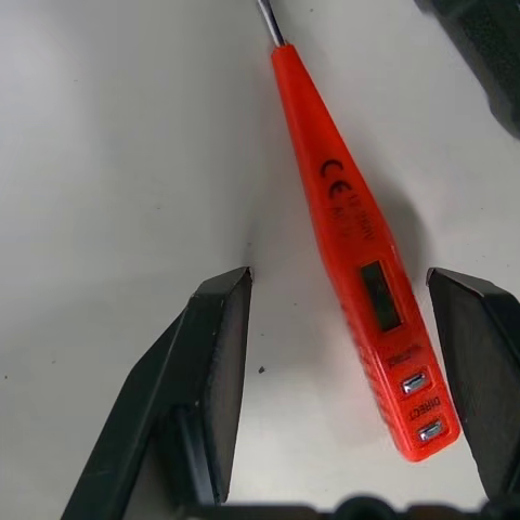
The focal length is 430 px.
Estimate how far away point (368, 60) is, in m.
0.090
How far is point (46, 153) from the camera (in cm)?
8.3
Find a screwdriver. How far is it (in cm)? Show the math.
Location: (362, 260)
Edges: (316, 239), (381, 214)
Apparent size = sqrt((381 - 316)^2 + (239 - 214)^2) = 70 px
Real size ≈ 1.5 cm
Depth = focal length * real size / apparent size = 430 * 1.5 / 70 = 9.2 cm
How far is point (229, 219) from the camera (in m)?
0.093
